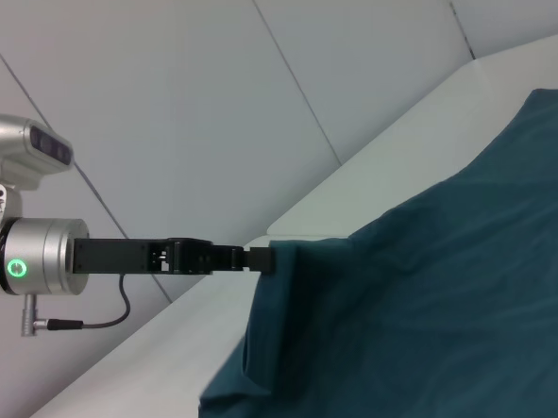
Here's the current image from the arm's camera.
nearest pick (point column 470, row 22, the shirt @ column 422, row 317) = the shirt @ column 422, row 317
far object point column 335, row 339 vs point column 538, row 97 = point column 538, row 97
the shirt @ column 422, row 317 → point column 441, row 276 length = 58 mm
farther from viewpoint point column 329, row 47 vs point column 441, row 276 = point column 329, row 47
